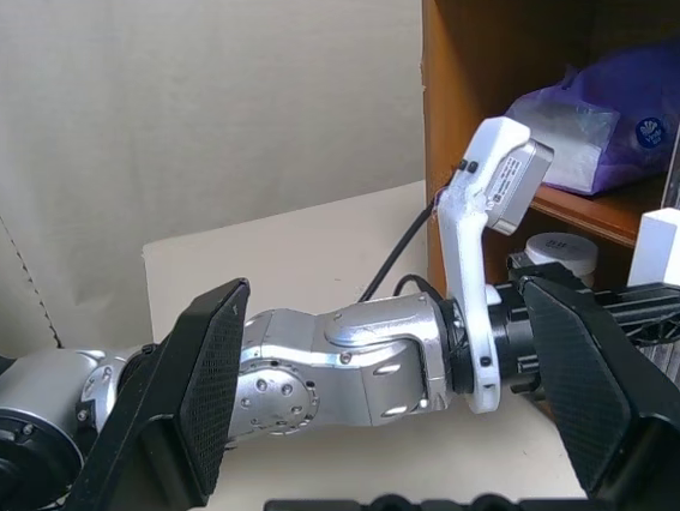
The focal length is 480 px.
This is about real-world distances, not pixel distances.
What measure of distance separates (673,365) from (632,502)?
19.4 centimetres

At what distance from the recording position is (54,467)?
23.8cm

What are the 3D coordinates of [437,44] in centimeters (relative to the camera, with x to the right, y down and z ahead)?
(6.8, -14.7, 33.0)

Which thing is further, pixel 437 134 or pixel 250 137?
pixel 250 137

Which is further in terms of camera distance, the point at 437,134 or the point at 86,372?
the point at 437,134

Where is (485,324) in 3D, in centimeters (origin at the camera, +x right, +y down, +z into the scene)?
(6.1, 2.9, 19.5)

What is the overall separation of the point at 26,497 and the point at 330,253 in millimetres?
405

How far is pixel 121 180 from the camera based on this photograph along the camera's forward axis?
0.87 meters

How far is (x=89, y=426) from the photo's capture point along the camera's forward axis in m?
0.25

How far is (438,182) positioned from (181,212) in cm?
68.7

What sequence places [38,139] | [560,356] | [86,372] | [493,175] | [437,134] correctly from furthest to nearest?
[38,139]
[437,134]
[86,372]
[493,175]
[560,356]

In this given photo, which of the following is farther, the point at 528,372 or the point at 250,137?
the point at 250,137

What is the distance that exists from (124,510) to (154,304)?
0.50 m

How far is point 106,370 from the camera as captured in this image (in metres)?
0.26

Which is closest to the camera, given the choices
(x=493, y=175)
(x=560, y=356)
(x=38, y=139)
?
(x=560, y=356)

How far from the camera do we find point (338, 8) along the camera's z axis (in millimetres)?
880

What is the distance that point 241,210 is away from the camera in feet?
3.20

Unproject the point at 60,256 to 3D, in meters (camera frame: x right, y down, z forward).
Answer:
(-0.525, 0.001, 0.885)

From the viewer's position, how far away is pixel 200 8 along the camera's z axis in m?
0.81

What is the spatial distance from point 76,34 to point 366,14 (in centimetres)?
50.5

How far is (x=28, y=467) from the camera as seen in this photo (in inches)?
9.26

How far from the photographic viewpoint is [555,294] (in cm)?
9.6

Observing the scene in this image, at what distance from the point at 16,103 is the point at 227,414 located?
888mm
